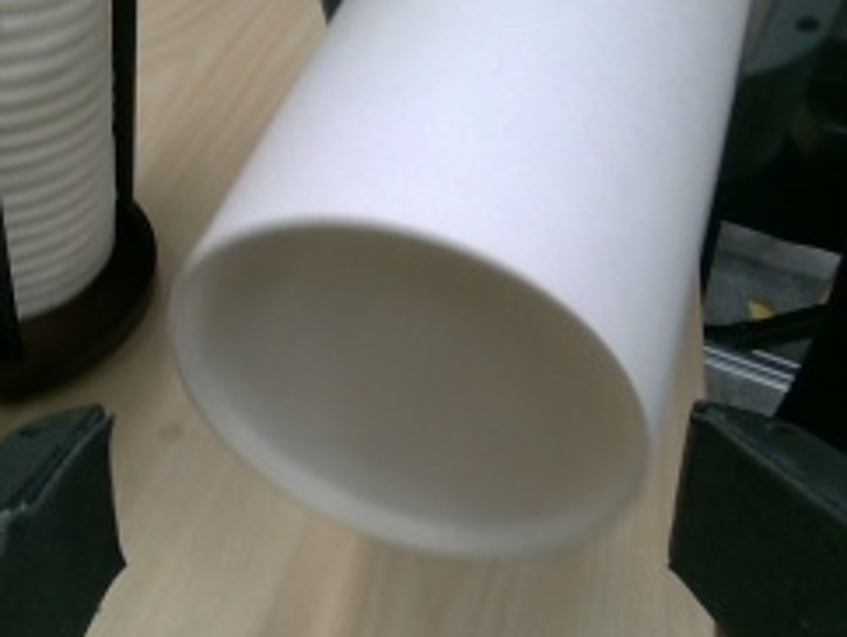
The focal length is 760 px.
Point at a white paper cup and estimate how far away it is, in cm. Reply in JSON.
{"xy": [432, 299], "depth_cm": 7.9}
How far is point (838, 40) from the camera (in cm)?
11.4
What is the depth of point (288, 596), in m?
0.180
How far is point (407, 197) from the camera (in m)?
0.073
